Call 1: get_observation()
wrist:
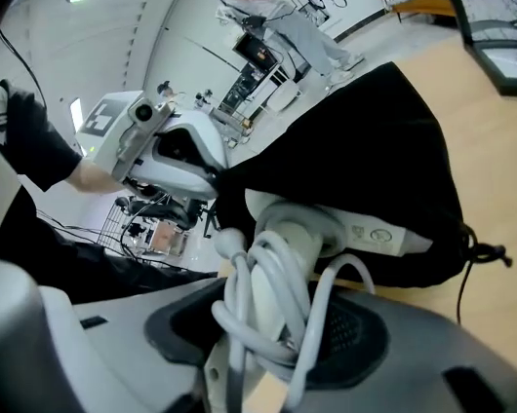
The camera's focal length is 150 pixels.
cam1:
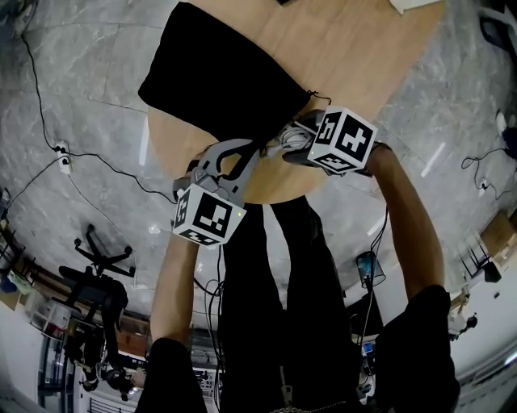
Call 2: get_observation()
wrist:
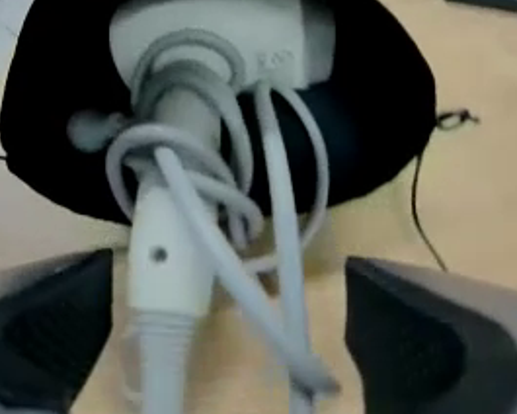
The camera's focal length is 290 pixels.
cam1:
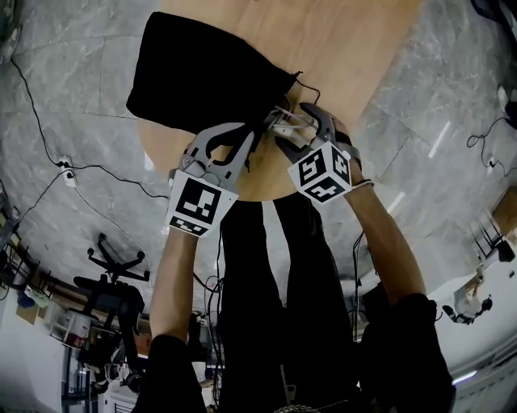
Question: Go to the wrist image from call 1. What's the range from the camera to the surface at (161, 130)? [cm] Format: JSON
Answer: {"value_cm": 13}

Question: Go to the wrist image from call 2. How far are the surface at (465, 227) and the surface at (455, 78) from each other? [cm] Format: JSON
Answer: {"value_cm": 10}

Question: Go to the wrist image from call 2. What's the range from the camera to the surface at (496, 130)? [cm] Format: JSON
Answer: {"value_cm": 15}

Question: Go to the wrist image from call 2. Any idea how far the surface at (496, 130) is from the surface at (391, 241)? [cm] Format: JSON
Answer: {"value_cm": 10}

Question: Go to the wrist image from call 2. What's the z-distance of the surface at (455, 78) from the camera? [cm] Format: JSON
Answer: {"value_cm": 16}

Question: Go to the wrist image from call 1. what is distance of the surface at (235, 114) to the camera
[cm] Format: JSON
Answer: {"value_cm": 281}

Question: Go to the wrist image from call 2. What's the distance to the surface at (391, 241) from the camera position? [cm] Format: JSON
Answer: {"value_cm": 13}

